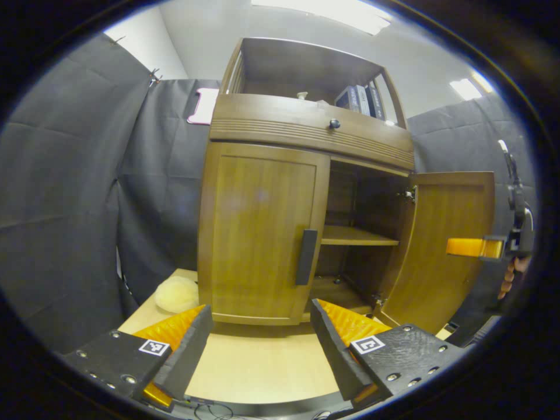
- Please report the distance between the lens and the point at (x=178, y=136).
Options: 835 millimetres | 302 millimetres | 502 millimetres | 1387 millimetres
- 835 millimetres
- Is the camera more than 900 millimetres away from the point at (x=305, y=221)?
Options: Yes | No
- No
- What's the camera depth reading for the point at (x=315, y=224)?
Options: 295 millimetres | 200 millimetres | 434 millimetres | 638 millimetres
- 434 millimetres
